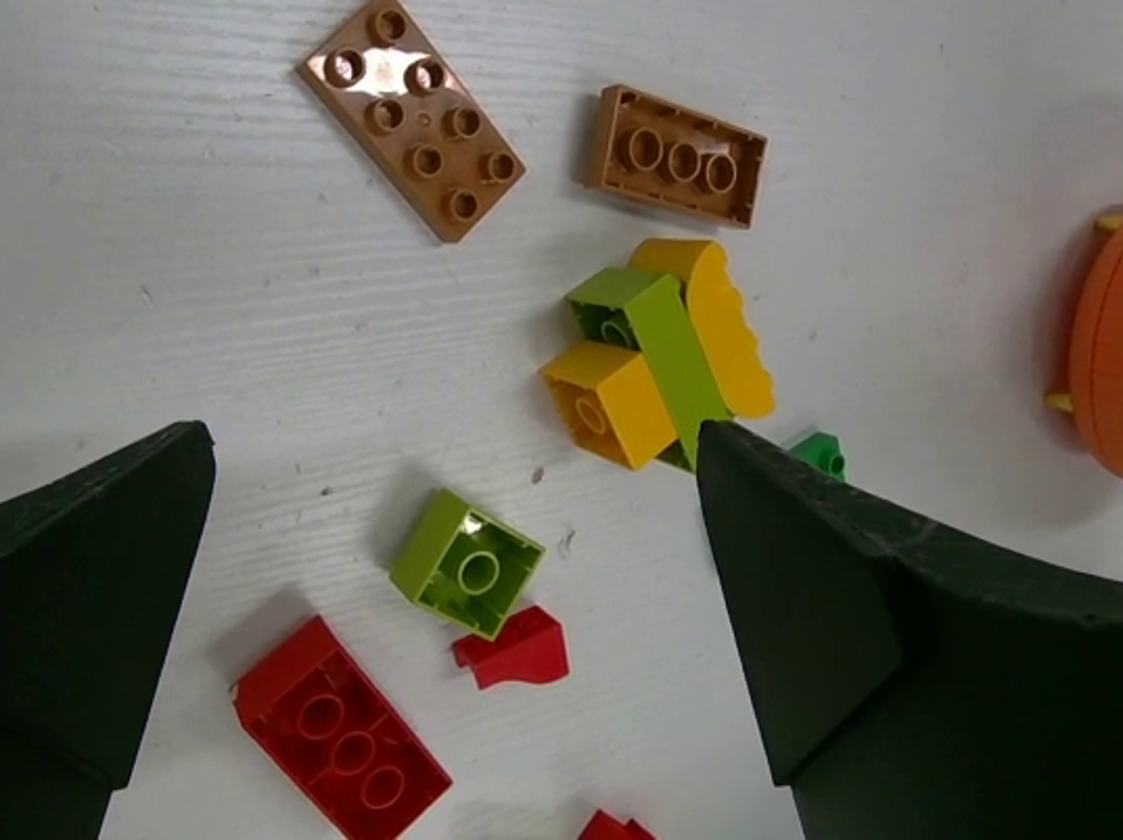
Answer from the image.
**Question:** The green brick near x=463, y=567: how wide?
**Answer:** ~4 cm.

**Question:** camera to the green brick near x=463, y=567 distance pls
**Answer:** ~23 cm.

